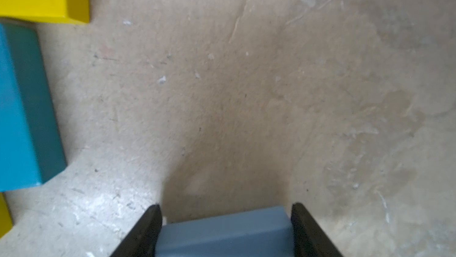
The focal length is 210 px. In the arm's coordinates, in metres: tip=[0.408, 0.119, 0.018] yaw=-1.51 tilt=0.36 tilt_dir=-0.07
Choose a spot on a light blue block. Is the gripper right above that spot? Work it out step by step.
Light blue block: at (225, 247)
Where the gripper would land: (224, 216)
Gap right in the image: about 0.000 m
Gap up in the image: about -0.004 m
Image right, in the arm's axes = (cos(yaw), sin(yaw)) = (cos(-1.51), sin(-1.51)) = (0.061, -0.998)
Image up, in the arm's axes = (-sin(yaw), cos(yaw)) = (0.998, 0.061)
Move = gap right * image right + gap up * image up = 0.000 * (0.061, -0.998) + (-0.004) * (0.998, 0.061) = (-0.004, 0.000) m
New position = tip + move = (0.408, 0.119) + (-0.004, 0.000) = (0.404, 0.119) m
Length of the move = sqrt((-0.004)^2 + 0.000^2) = 0.004 m
Lined up (within 0.02 m)? 0.004 < 0.02, so yes
